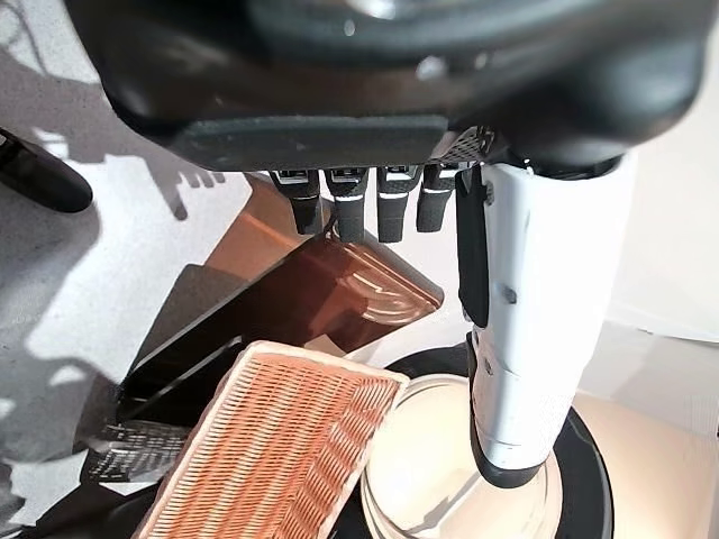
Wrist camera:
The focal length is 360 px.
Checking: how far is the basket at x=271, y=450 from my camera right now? Roughly 461mm.
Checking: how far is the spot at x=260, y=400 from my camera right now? Roughly 413mm.
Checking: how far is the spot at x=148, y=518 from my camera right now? Roughly 362mm.
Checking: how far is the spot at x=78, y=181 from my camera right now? Roughly 500mm.
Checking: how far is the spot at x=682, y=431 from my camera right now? Roughly 955mm.
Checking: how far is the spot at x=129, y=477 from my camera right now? Roughly 566mm.
